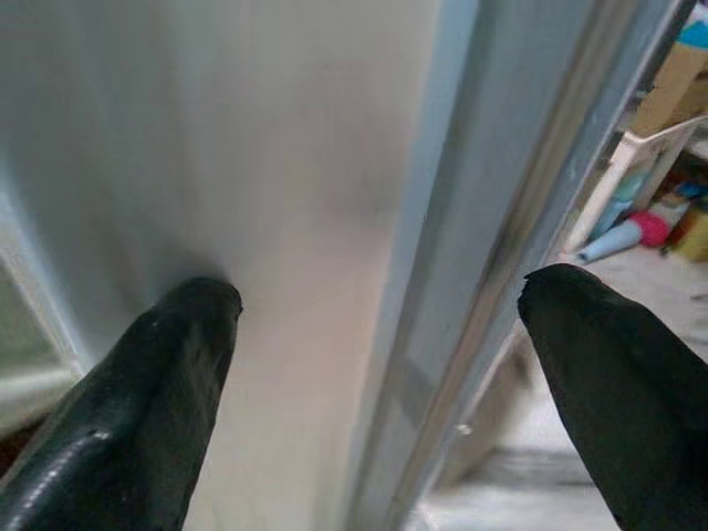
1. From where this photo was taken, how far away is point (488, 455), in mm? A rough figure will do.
868 mm.
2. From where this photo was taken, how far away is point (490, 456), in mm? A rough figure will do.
867 mm.
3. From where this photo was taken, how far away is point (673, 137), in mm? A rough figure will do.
1070 mm.
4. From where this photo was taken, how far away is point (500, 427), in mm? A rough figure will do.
895 mm.
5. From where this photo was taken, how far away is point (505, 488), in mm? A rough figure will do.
842 mm.
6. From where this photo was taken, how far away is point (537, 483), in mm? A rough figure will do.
851 mm.
